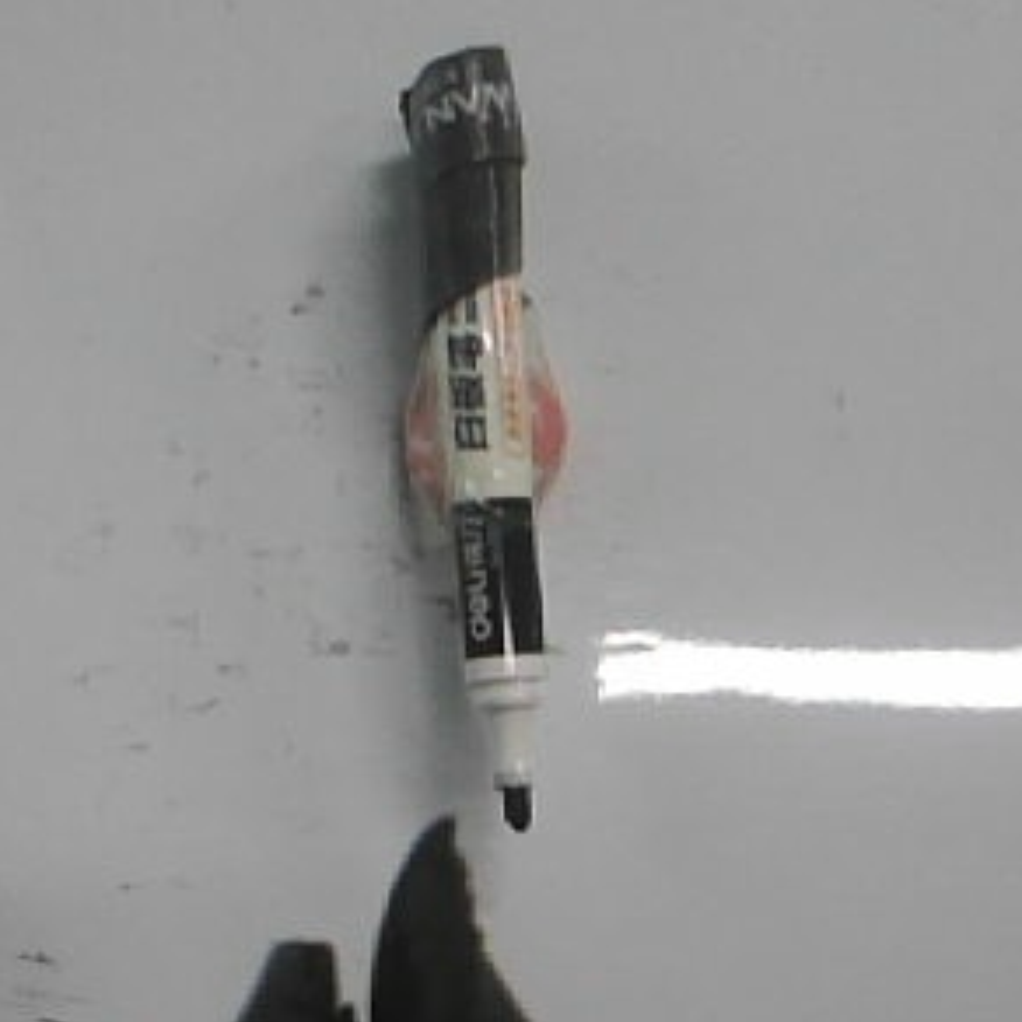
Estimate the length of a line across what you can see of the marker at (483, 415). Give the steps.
Actual size ≈ 11.6 cm
Endpoints: (483, 47), (483, 712)
Size in pixels = 712 − 47 = 665 px
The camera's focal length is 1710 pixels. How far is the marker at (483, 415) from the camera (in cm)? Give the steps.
Distance from the camera = focal length × actual size ÷ size in pixels = 1710 × 11.6 ÷ 665 = 29.8 cm
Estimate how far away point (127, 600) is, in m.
0.33
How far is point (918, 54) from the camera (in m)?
0.32
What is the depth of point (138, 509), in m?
0.33
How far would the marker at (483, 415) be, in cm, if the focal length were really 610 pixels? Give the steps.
Distance from the camera = focal length × actual size ÷ size in pixels = 610 × 11.6 ÷ 665 = 10.6 cm
